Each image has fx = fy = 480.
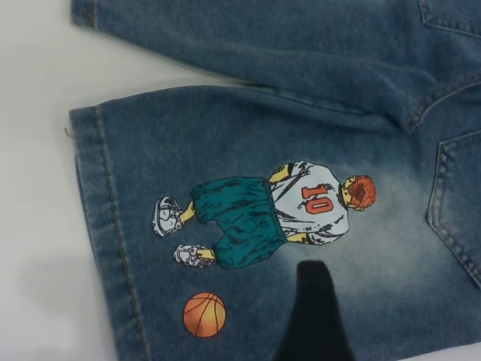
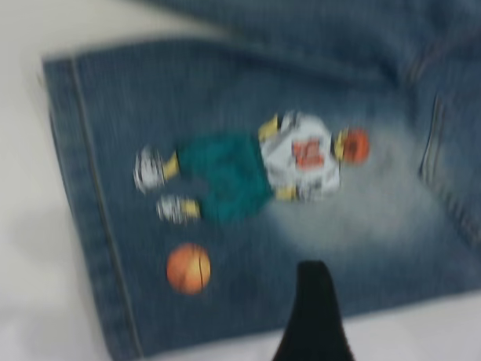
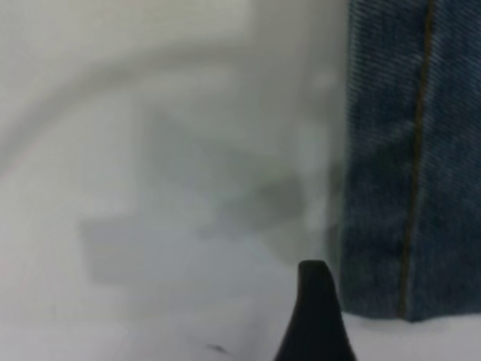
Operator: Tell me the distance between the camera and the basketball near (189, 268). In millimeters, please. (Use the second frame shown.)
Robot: Approx. 256 mm
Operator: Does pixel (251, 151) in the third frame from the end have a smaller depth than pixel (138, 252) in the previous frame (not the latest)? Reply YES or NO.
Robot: NO
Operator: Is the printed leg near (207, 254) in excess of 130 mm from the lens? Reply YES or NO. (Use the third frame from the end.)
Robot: YES
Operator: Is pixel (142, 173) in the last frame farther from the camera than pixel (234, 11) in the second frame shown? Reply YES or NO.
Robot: NO
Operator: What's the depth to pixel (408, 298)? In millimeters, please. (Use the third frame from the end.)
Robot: Approx. 290 mm
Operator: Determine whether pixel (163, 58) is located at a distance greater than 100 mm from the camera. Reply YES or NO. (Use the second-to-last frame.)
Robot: YES
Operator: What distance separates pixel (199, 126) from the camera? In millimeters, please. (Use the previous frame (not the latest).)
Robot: Approx. 270 mm
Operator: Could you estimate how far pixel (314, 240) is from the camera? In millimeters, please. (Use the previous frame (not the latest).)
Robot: Approx. 272 mm
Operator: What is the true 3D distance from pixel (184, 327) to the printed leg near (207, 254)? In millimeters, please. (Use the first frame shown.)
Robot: Approx. 41 mm
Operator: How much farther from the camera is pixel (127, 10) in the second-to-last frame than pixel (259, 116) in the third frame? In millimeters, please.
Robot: 151 mm
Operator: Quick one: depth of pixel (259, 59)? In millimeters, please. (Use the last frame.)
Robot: Approx. 117 mm
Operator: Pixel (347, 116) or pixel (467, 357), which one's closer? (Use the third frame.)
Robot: Pixel (347, 116)
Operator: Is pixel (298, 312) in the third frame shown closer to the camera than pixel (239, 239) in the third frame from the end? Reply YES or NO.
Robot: YES
